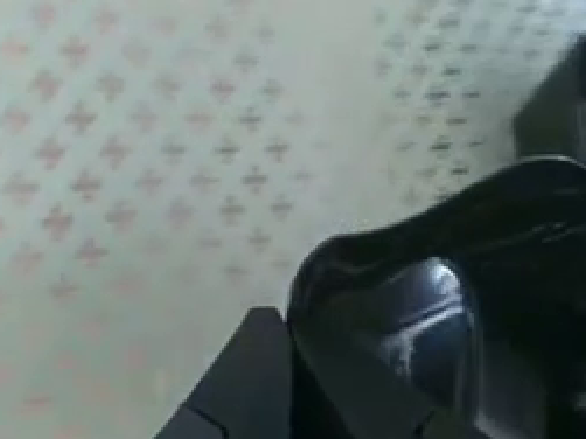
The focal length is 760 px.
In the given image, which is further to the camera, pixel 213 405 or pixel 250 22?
pixel 250 22

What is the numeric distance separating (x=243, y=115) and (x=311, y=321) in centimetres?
11.2

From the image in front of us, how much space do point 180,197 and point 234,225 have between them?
1.7 cm

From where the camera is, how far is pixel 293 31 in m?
0.213

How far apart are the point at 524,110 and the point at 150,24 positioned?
14.1 cm

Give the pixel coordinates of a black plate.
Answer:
[484,346]

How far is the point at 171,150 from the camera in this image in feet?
0.627

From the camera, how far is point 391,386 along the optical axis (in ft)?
0.265

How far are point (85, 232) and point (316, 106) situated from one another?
78mm

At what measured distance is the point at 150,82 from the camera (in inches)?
7.33

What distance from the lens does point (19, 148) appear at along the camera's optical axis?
165mm

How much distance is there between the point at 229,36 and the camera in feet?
0.659

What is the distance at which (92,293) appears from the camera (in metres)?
0.175

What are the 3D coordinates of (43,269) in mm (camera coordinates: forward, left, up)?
(168, 57, -11)

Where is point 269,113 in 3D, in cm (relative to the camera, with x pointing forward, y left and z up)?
(20.8, 0.7, 2.9)

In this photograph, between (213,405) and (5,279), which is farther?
(5,279)

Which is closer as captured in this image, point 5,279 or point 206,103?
point 5,279

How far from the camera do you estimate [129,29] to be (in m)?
0.183
